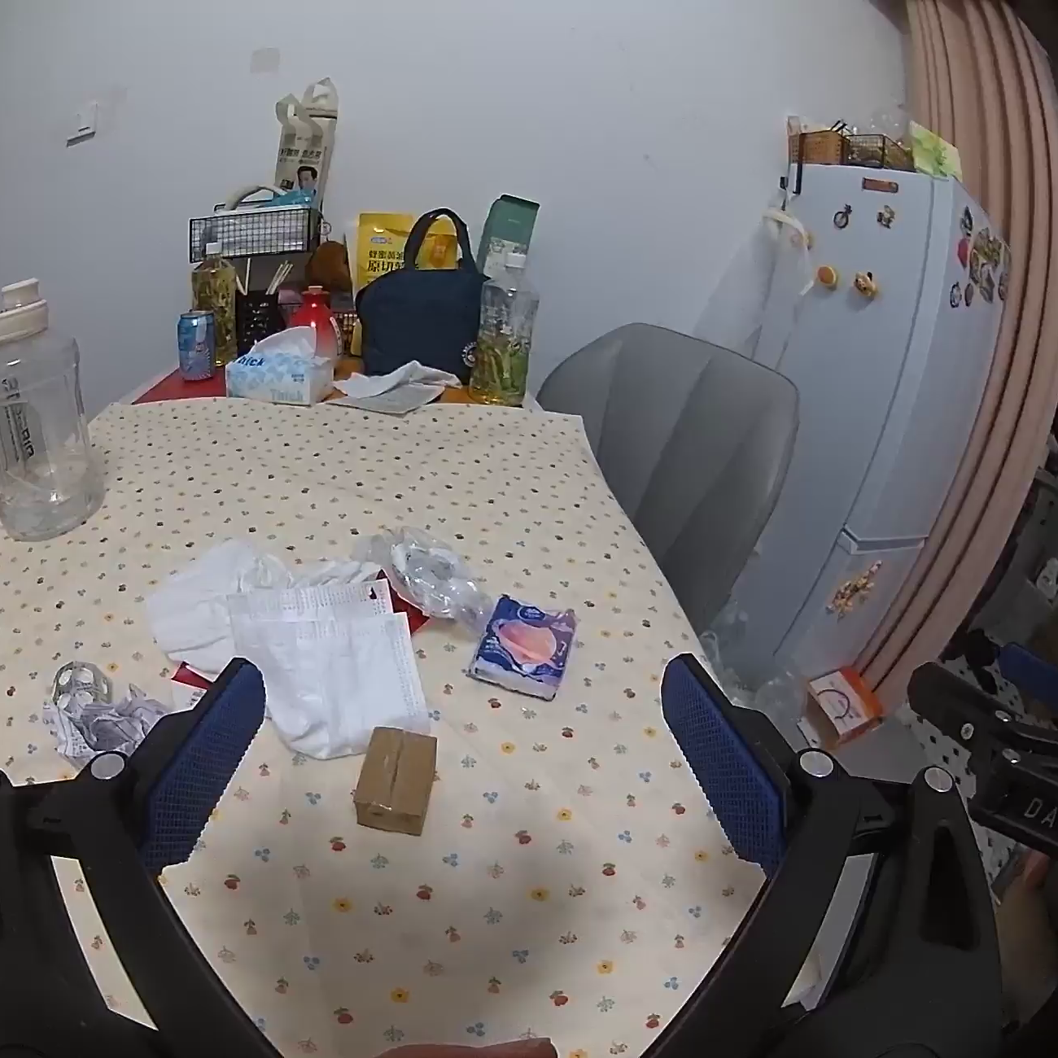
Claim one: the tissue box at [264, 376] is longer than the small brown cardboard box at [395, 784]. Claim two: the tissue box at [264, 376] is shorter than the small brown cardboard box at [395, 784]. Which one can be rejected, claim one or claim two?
claim two
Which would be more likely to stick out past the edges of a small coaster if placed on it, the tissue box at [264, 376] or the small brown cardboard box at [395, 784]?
the tissue box
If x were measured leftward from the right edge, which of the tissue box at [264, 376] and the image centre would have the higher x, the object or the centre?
the object
